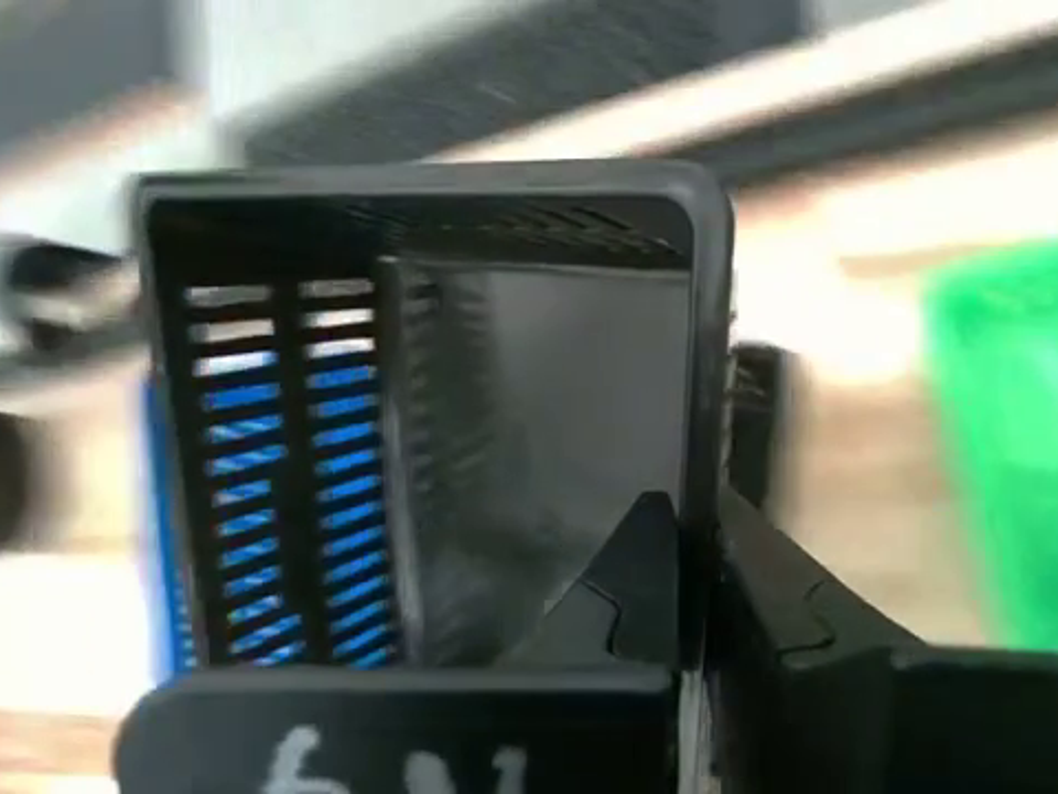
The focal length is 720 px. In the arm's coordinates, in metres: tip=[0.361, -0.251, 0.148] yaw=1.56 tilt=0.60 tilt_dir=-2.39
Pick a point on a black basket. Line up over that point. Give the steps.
Black basket: pixel (444, 327)
Spot straight below the gripper: (825, 476)
Gap right in the image ≈ -0.056 m
Gap up in the image ≈ 0.035 m
Image right, in the arm's axes = (cos(yaw), sin(yaw)) = (cos(1.56), sin(1.56)) = (0.011, 1.000)
Image up, in the arm's axes = (-sin(yaw), cos(yaw)) = (-1.000, 0.011)
Move = gap right × image right + gap up × image up = -0.056 × (0.011, 1.000) + 0.035 × (-1.000, 0.011) = (-0.036, -0.056) m
Goal = tip + move = (0.361, -0.251) + (-0.036, -0.056) = (0.325, -0.307) m
Length of the move = √((-0.036)² + (-0.056)²) = 0.067 m
Already lined up (within 0.02 m)? 0.067 ≥ 0.02, so no
